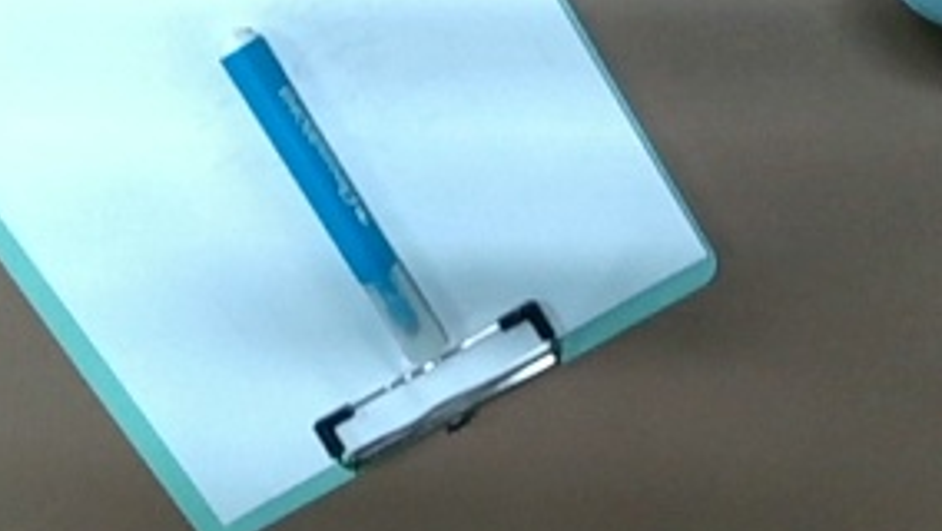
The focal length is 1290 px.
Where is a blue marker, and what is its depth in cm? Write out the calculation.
Position in the image: (267, 91)
Edges: (238, 44), (434, 360)
Size in the image = sqrt((434 - 238)^2 + (360 - 44)^2) = 372 px
Physical size ≈ 13.2 cm
Distance = focal length * physical size / size in the image = 1290 * 13.2 / 372 = 45.8 cm
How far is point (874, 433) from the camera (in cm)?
47.6
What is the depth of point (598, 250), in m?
0.458
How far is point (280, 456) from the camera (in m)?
0.481
